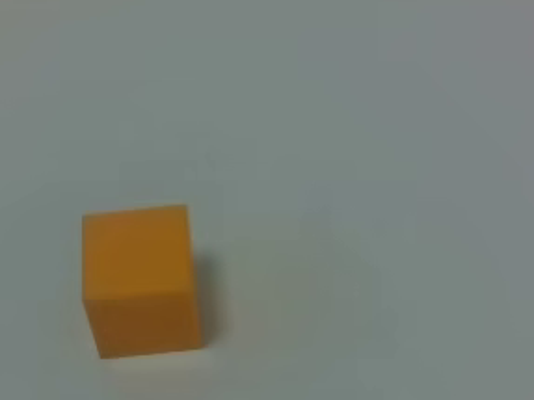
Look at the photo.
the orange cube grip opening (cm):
4
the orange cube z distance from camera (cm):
39
